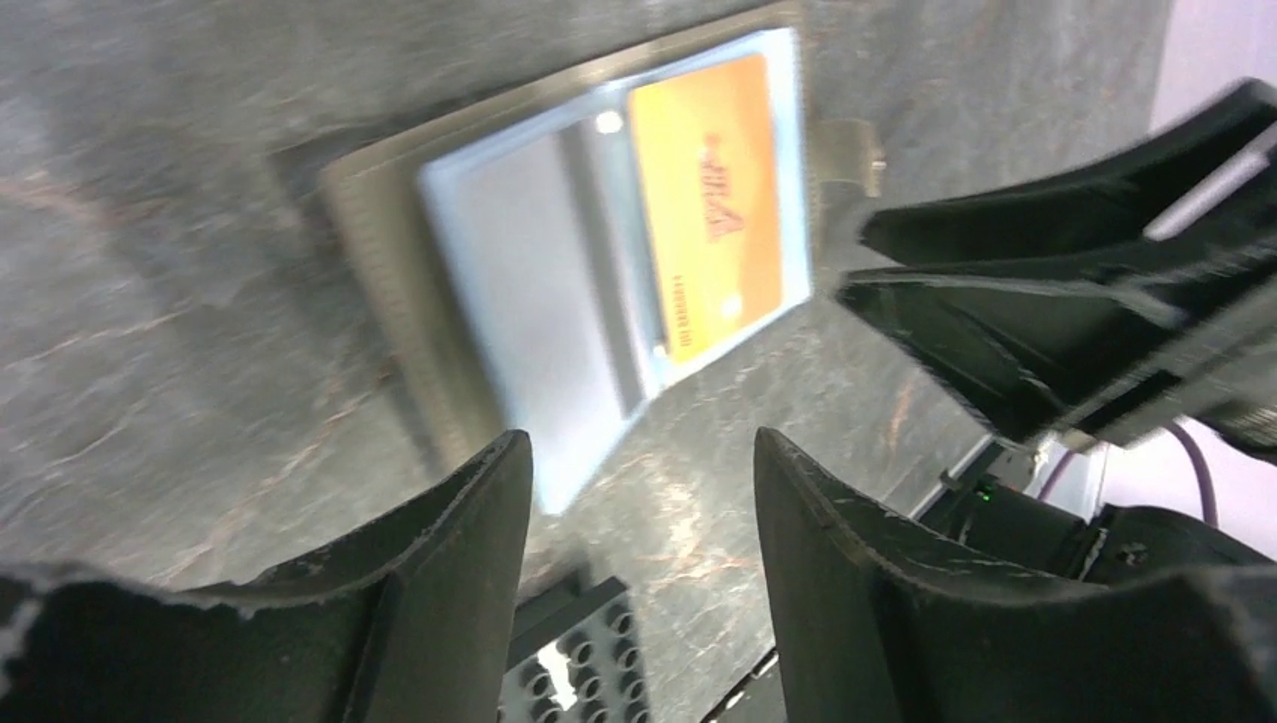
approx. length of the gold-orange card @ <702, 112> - 8 centimeters
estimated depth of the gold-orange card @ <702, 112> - 19 centimeters
